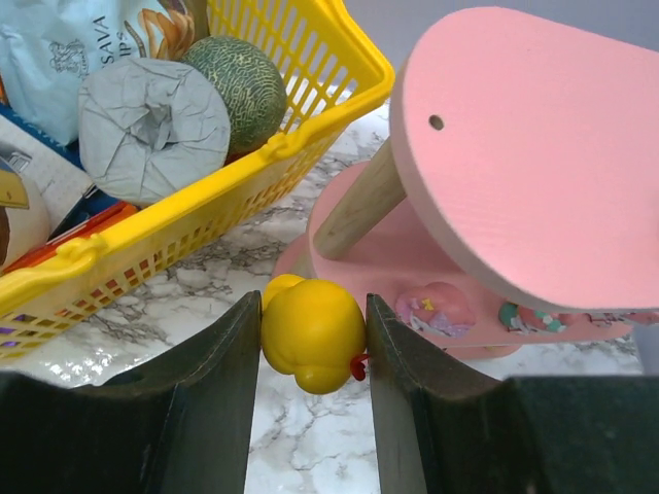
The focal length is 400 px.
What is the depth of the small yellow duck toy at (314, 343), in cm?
13.0
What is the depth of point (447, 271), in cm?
37.0
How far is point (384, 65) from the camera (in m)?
0.366
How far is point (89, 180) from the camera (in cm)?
34.6
